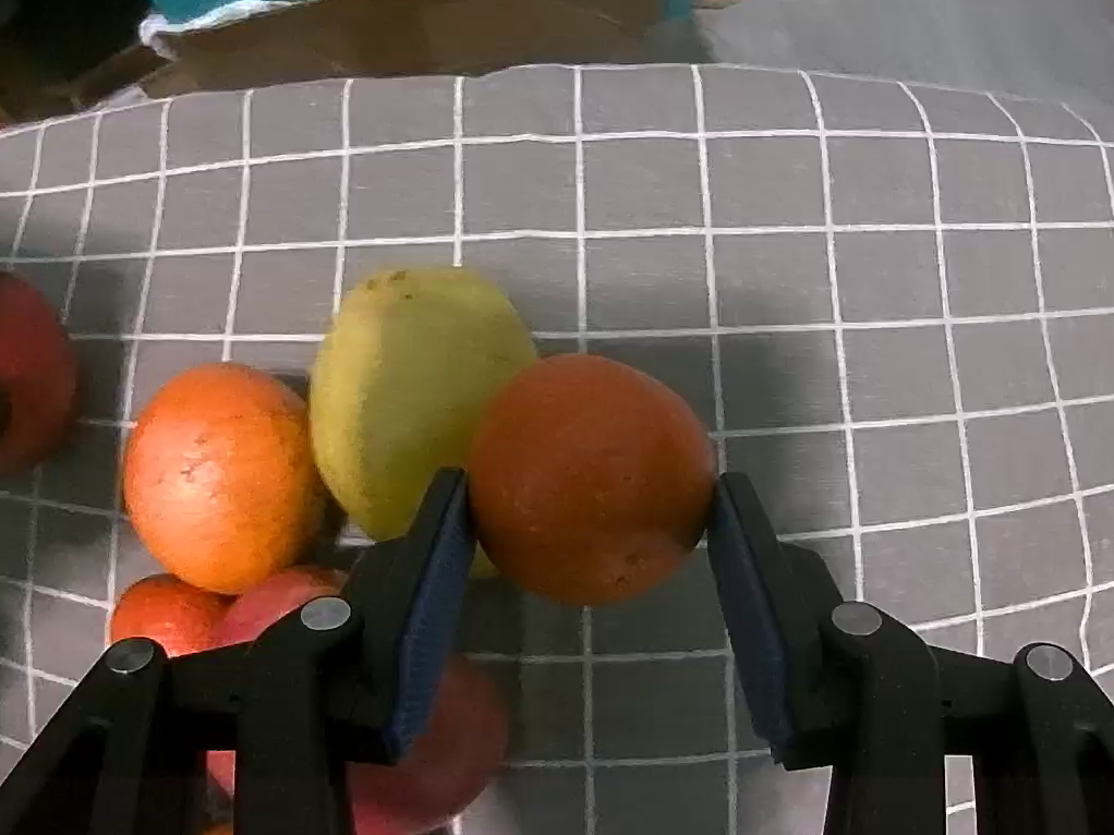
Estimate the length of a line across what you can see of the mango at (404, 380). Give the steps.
Real size ≈ 6.2 cm
Opposite edges: (329, 490), (477, 274)
Apparent size = sqrt((477 - 329)^2 + (490 - 274)^2) = 262 px
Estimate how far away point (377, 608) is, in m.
0.076
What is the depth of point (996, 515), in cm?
18.0
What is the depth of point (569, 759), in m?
0.162
